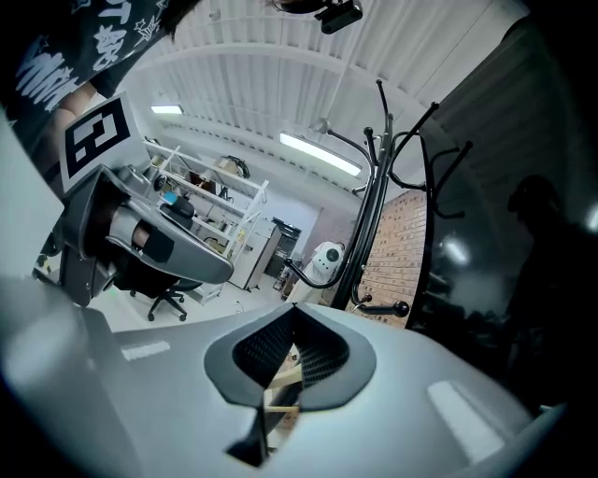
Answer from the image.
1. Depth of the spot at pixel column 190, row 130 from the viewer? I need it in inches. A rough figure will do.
Somewhere near 81 in.
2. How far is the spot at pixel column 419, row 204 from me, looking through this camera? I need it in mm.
It's roughly 1111 mm from the lens.
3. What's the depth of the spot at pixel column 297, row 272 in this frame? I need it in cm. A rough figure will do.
Somewhere near 29 cm.
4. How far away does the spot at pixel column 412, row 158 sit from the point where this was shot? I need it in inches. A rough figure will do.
Roughly 50 in from the viewpoint.
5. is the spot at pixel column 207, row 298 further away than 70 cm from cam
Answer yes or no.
Yes
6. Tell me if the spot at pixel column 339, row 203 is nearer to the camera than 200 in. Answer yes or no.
Yes
